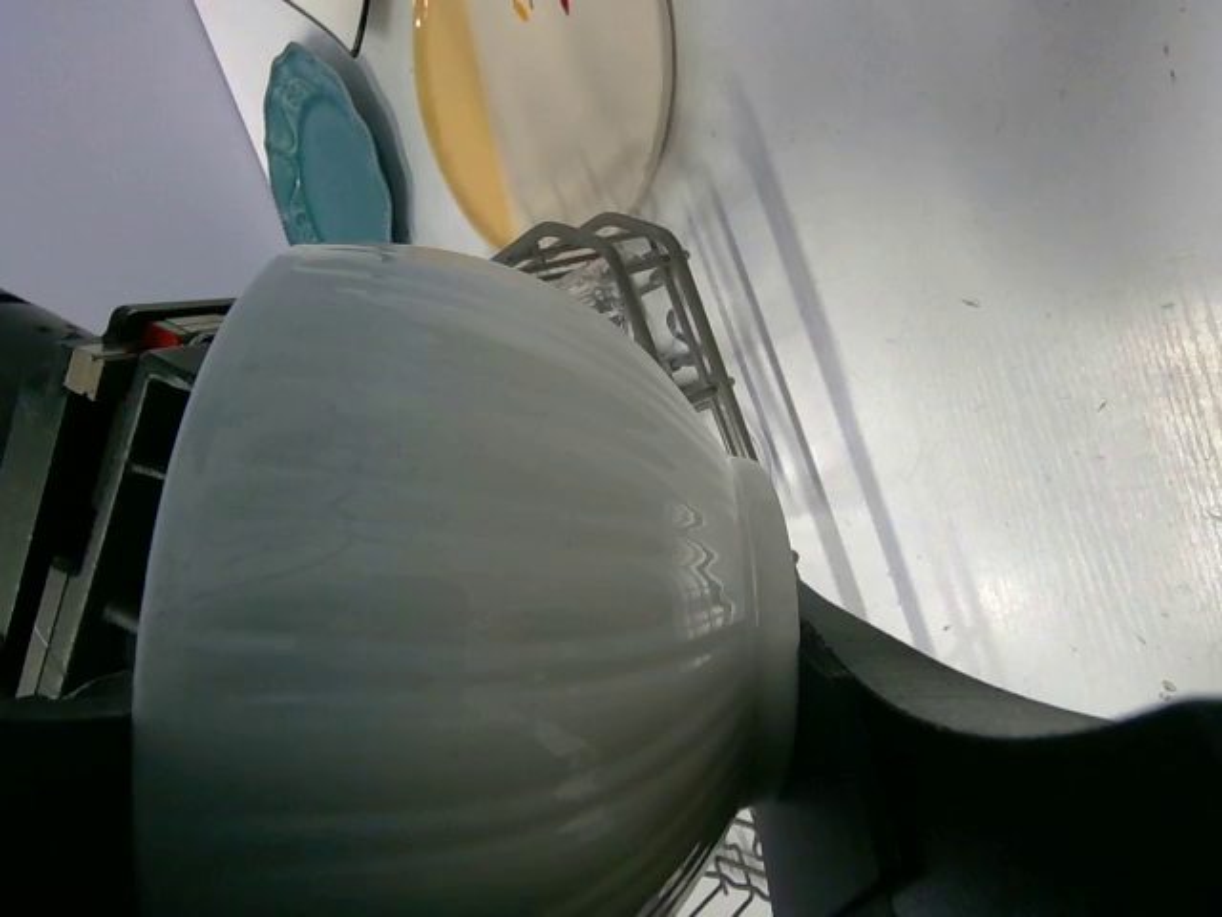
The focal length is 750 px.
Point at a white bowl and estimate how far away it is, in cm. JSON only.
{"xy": [468, 660], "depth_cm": 6.5}
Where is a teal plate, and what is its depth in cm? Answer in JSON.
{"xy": [329, 182], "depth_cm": 60.4}
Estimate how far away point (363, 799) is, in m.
0.065
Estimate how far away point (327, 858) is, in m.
0.064
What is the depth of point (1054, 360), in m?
0.269
